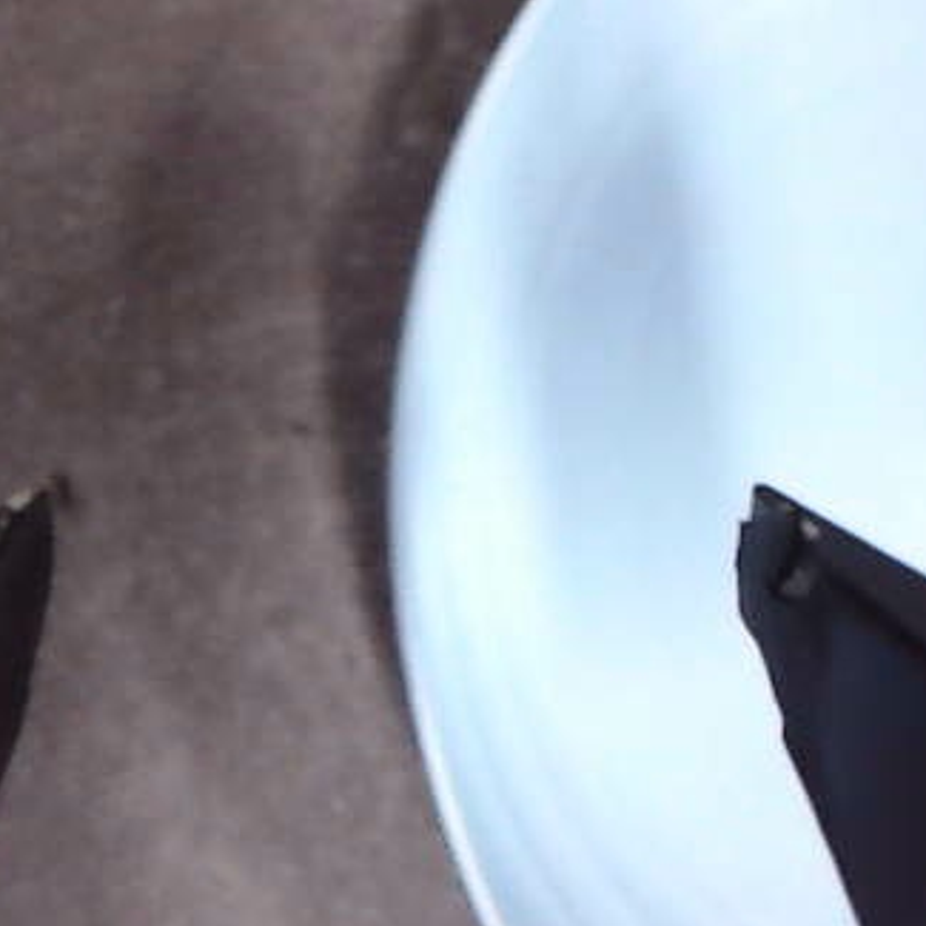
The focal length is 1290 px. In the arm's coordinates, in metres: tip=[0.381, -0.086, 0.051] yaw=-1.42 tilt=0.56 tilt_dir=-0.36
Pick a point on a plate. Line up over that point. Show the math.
Plate: pixel (867, 183)
Spot straight below the gripper: (312, 548)
Error right in the image ≈ 0.079 m
Error up in the image ≈ 0.050 m
Image right, in the arm's axes = (cos(yaw), sin(yaw)) = (cos(-1.42), sin(-1.42)) = (0.150, -0.989)
Image up, in the arm's axes = (-sin(yaw), cos(yaw)) = (0.989, 0.150)
Move = error right × image right + error up × image up = 0.079 × (0.150, -0.989) + 0.050 × (0.989, 0.150) = (0.061, -0.071) m
Target = tip + move = (0.381, -0.086) + (0.061, -0.071) = (0.442, -0.157) m
Distance to move = √(0.061² + (-0.071)²) = 0.094 m
Lined up already (within 0.02 m)? 0.094 ≥ 0.02, so no
